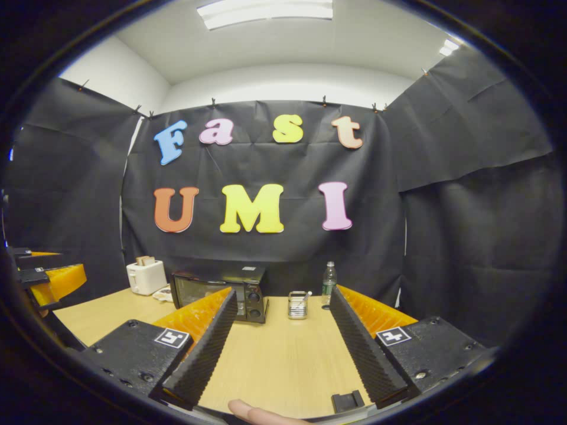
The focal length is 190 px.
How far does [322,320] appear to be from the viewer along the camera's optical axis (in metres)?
0.573

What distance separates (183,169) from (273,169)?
1.861 ft

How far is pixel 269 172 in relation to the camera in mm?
1086

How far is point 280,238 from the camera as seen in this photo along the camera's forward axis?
99.0 centimetres

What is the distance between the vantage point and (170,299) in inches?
24.75

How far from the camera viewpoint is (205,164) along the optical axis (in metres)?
1.066

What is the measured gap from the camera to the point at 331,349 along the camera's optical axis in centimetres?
37.7

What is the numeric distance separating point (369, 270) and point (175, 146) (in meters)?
1.477

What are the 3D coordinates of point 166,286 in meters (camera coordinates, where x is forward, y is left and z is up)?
(0.776, 0.609, -0.434)

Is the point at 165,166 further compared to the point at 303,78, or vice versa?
the point at 303,78

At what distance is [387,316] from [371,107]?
1.648 meters

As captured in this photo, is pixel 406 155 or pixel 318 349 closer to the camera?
pixel 318 349

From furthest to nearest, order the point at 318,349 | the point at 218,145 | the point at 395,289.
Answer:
1. the point at 218,145
2. the point at 395,289
3. the point at 318,349

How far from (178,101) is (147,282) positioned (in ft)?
5.114

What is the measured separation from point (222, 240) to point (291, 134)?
84.2 centimetres

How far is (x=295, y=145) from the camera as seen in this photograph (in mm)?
1102

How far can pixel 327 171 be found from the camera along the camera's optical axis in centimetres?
107.2

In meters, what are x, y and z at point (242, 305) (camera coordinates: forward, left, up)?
(0.552, 0.136, -0.352)

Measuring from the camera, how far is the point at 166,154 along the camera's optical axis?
1017mm

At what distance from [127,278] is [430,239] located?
1.648m

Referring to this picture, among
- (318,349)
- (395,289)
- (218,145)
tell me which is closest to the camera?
(318,349)

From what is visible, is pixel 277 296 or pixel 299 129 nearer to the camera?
pixel 277 296

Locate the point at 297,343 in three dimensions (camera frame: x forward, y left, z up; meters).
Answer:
(0.425, -0.044, -0.429)
